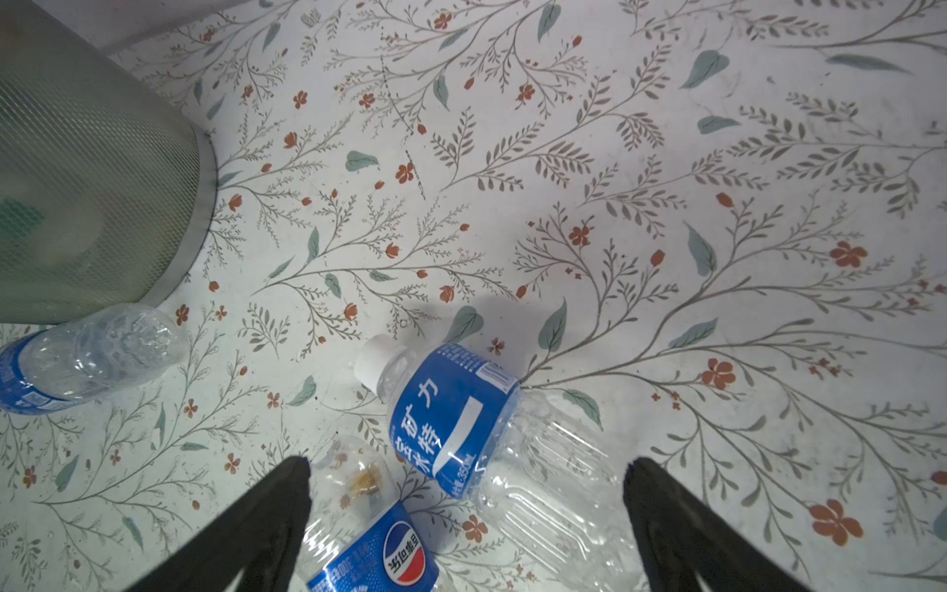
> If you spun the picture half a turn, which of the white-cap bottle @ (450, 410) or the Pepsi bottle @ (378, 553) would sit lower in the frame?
the white-cap bottle
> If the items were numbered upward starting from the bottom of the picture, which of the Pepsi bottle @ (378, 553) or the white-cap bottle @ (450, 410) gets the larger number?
the white-cap bottle
